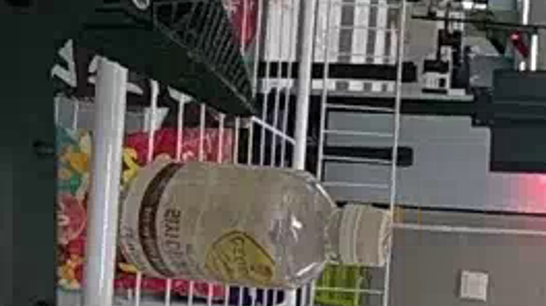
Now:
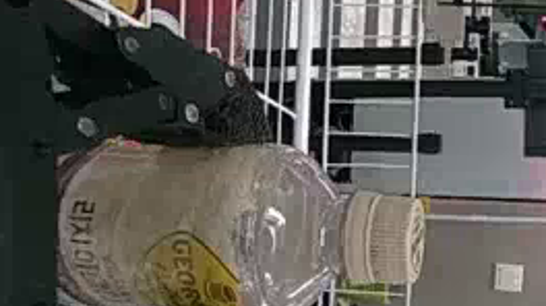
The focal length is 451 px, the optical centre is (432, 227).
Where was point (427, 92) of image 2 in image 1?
[405, 110]
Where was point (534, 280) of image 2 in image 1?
[497, 288]
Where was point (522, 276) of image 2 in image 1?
[486, 284]
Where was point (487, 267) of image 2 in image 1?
[454, 275]
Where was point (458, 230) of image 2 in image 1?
[426, 239]
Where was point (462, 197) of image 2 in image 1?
[431, 208]
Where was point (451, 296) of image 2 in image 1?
[419, 303]
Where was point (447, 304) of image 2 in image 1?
out of view
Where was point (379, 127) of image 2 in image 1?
[352, 138]
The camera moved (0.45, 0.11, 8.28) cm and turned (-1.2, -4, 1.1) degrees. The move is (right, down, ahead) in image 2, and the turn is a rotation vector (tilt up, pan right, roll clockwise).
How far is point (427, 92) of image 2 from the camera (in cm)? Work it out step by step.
Match in image 1: (405, 110)
Lens distortion: small
Corrected for the turn = (405, 110) rotated by (1.2, 4, -1.1) degrees = (434, 100)
Shift in y = 100 − 92 = 8 px, too small to triangulate
Depth ≈ 128.0 cm
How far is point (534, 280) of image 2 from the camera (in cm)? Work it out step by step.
Match in image 1: (497, 288)
Lens distortion: small
Corrected for the turn = (497, 288) rotated by (1.2, 4, -1.1) degrees = (530, 278)
Shift in x = 530 − 534 = -4 px, too small to triangulate
Depth ≈ 195.6 cm
